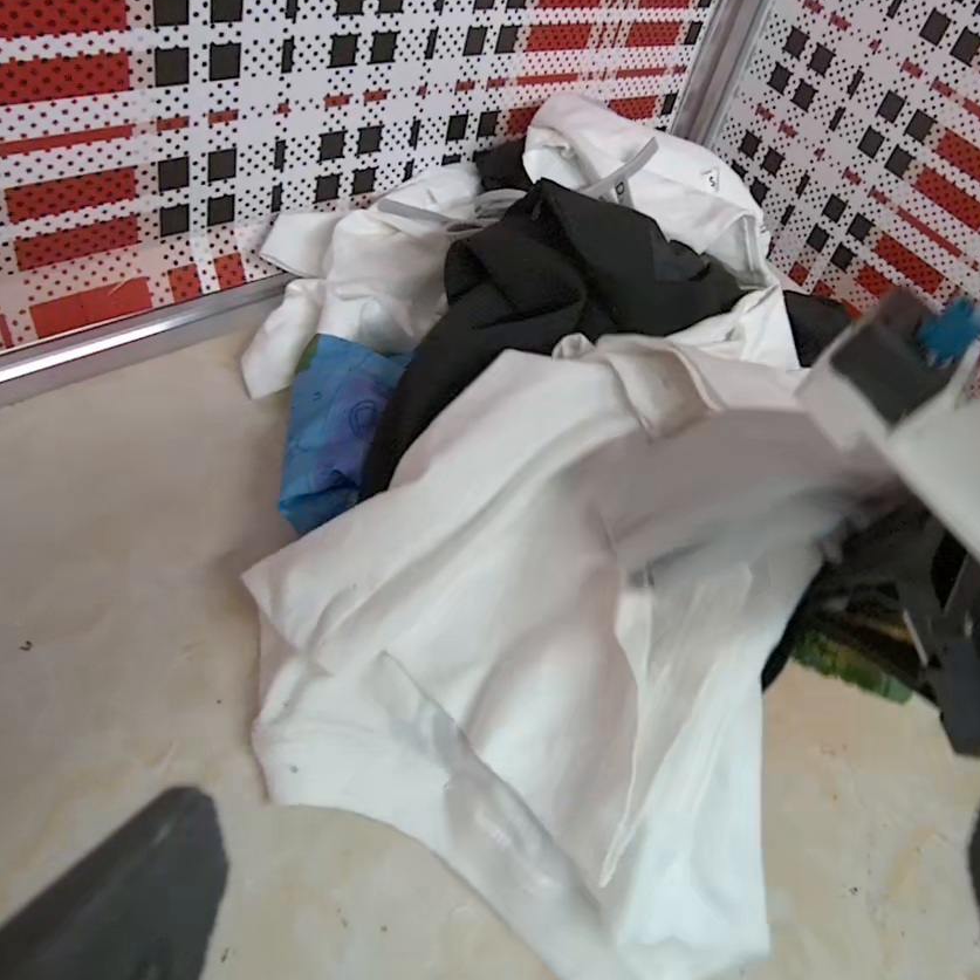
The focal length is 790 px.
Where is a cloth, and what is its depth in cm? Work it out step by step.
Position in the image: (513, 699)
Edge pixels: (259, 715), (764, 659)
Apparent size = sqrt((764 - 259)^2 + (715 - 659)^2) = 508 px
Actual size ≈ 22.9 cm
Depth = focal length * actual size / apparent size = 790 * 22.9 / 508 = 35.6 cm
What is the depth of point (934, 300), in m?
0.73
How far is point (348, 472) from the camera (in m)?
0.40
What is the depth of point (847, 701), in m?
0.46
